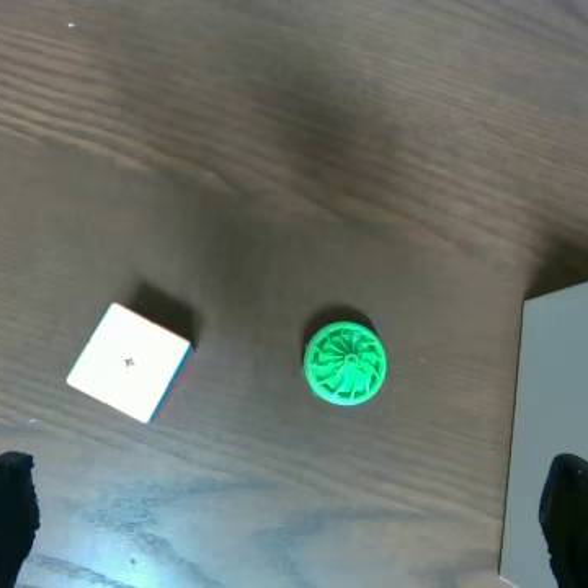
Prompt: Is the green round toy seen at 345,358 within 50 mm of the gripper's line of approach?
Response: no

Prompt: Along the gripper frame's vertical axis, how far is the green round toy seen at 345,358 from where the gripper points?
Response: 109 mm down

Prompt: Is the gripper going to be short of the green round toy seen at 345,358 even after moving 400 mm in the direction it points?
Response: no

